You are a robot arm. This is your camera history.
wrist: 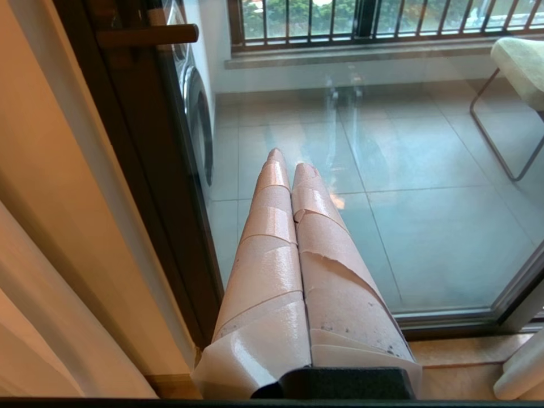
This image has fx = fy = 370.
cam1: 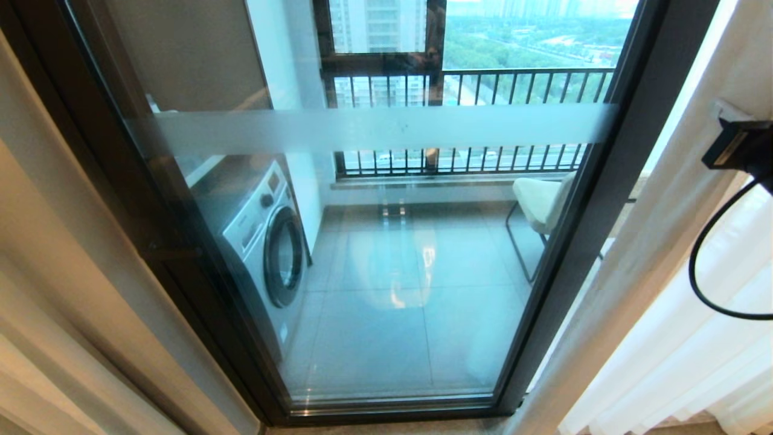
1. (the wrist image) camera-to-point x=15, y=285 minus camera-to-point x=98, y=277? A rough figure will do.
-6 inches
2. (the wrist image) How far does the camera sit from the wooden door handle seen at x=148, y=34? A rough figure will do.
14 inches
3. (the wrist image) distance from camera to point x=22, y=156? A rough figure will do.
15 inches
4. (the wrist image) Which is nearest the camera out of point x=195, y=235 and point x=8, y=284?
point x=8, y=284
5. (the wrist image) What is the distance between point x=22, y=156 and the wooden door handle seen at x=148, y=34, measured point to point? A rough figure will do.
7 inches
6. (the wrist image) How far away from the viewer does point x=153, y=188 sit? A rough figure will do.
22 inches
